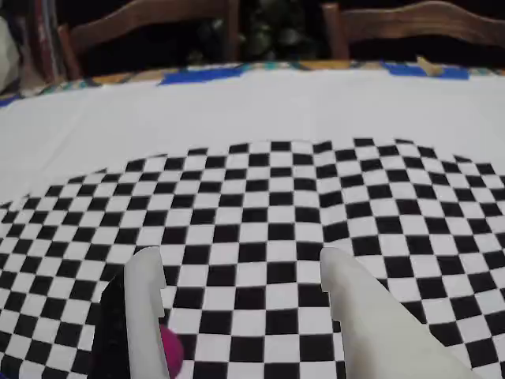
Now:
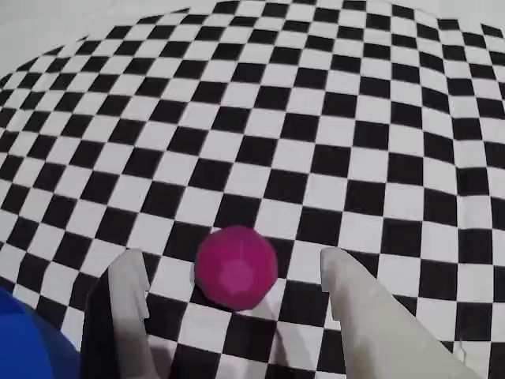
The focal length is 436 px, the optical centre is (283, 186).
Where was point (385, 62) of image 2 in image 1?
[263, 193]
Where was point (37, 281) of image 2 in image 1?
[13, 374]
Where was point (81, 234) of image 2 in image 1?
[43, 341]
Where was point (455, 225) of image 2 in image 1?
[327, 305]
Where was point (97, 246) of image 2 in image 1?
[55, 349]
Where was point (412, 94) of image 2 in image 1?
[285, 214]
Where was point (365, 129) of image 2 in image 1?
[247, 248]
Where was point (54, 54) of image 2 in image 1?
[6, 208]
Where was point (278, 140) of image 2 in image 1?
[179, 265]
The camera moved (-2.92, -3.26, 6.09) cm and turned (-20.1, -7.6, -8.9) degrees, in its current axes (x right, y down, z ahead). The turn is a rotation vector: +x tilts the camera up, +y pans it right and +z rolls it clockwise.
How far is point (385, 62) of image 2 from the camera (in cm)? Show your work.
In image 1: (263, 193)
Lens distortion: too large to triangulate
Depth ~ 27.2 cm
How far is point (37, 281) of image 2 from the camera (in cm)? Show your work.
In image 1: (13, 374)
Lens distortion: too large to triangulate
Depth ~ 18.6 cm
